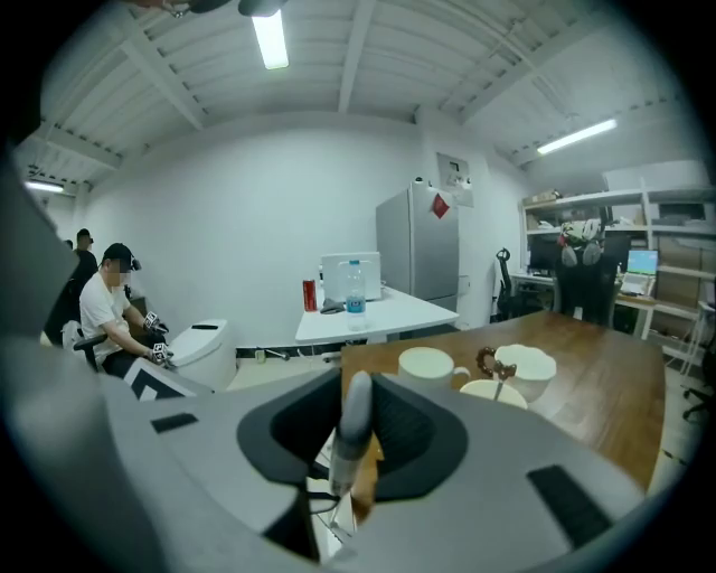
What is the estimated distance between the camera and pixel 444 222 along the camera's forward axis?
1.178 meters

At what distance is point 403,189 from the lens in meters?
1.656

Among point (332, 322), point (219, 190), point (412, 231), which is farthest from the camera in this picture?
point (219, 190)

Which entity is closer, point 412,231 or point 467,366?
point 467,366

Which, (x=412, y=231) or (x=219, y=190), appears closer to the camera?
(x=412, y=231)

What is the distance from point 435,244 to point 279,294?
1.465 metres

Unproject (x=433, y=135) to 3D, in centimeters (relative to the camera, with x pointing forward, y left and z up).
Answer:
(148.8, -90.3, 171.9)

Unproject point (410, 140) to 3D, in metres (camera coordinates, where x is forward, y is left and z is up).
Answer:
(1.608, -0.646, 1.710)

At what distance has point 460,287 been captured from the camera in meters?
1.688

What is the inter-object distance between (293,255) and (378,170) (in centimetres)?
125.5

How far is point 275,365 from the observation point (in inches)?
59.04

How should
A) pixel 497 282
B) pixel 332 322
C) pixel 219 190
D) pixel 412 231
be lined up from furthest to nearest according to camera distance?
pixel 497 282, pixel 219 190, pixel 412 231, pixel 332 322

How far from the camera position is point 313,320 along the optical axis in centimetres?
64.1

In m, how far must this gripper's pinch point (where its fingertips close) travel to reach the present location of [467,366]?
0.370

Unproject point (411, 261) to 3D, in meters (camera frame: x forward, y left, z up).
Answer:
(1.142, -0.386, 0.155)

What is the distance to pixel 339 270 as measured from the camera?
0.821 m

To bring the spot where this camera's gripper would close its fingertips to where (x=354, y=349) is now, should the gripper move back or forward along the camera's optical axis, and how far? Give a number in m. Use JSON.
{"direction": "forward", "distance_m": 0.351}

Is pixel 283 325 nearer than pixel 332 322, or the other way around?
pixel 332 322

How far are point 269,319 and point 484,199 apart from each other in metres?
2.903

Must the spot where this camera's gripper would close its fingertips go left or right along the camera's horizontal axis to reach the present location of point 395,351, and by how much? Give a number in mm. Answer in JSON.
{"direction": "right", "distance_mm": 113}

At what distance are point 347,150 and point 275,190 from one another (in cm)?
85.7

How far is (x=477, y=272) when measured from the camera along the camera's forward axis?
1.790m

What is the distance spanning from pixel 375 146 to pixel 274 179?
3.734 feet

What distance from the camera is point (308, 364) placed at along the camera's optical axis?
1539mm

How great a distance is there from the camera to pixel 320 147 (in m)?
1.459

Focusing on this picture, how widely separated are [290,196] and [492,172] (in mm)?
2680

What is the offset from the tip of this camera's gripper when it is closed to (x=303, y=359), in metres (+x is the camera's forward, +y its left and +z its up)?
(1.507, 0.532, -0.737)
